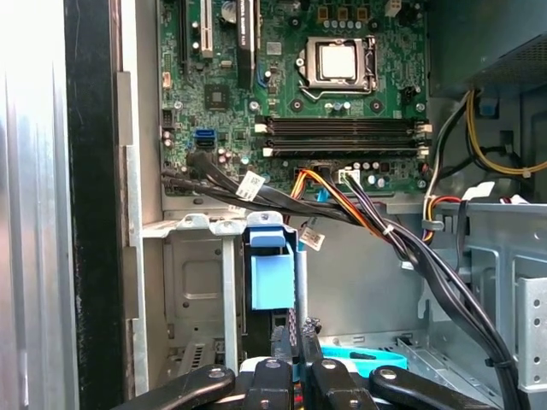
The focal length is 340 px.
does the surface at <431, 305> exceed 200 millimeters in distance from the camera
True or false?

true

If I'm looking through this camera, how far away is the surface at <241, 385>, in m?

I'd say 0.107 meters.

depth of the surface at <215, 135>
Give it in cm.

29.6 centimeters from the camera.

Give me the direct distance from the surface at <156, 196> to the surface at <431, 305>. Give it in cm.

They're about 24.5 centimeters apart.

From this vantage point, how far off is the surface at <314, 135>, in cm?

Estimated at 29.9 centimeters.

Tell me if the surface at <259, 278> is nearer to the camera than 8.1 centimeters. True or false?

false

